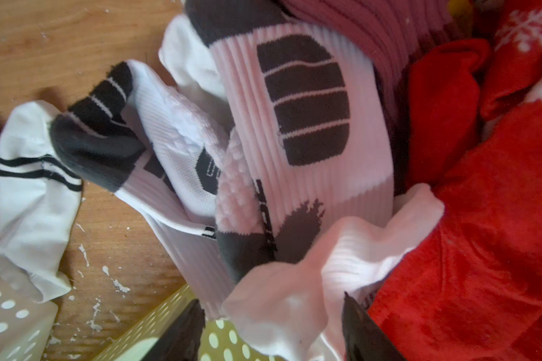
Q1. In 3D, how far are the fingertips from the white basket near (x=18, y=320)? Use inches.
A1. 10.0 in.

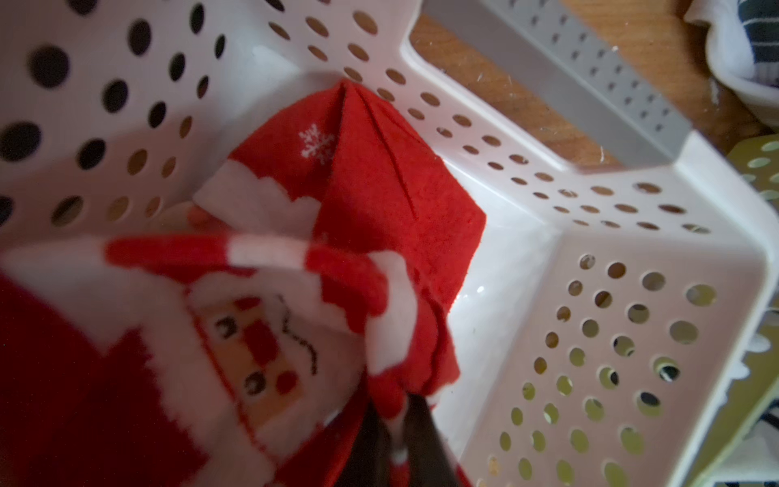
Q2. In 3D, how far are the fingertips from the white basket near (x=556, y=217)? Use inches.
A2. 4.7 in.

